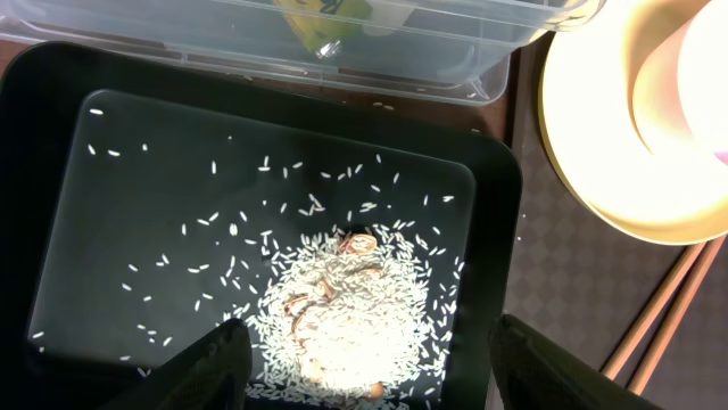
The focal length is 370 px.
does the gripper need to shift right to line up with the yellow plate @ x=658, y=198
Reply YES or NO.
YES
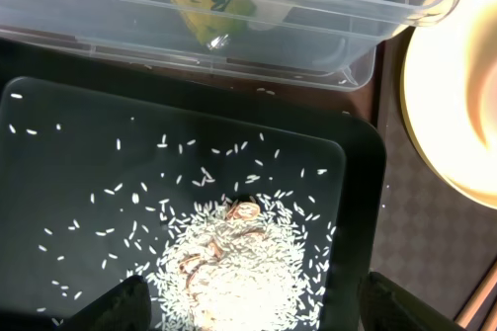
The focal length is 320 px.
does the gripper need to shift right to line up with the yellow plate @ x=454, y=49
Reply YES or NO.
YES
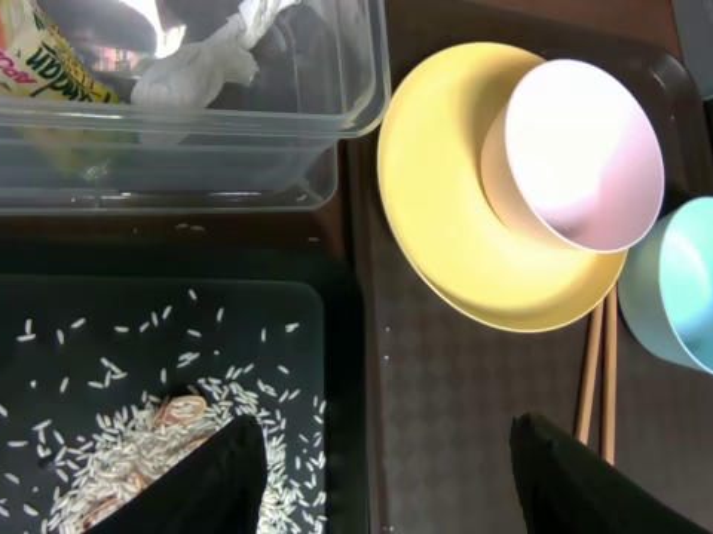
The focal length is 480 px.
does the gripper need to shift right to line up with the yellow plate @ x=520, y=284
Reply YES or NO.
YES
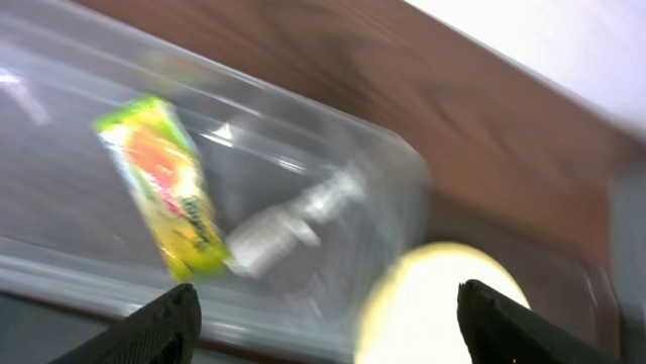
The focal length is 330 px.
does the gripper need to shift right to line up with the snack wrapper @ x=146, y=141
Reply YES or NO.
NO
